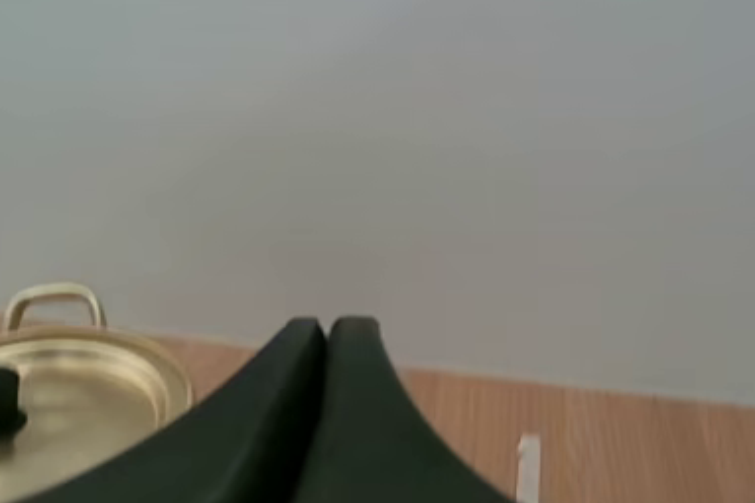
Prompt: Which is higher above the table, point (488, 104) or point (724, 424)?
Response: Point (488, 104)

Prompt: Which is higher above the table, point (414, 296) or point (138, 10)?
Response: Point (138, 10)

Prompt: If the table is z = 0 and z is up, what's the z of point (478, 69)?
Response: 8.1 inches

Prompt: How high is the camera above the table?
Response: 11.9 inches

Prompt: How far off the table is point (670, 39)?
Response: 9.1 inches

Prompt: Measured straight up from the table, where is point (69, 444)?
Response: 3.0 inches

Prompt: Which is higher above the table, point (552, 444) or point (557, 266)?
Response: Point (557, 266)

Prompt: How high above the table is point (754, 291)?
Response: 3.1 inches

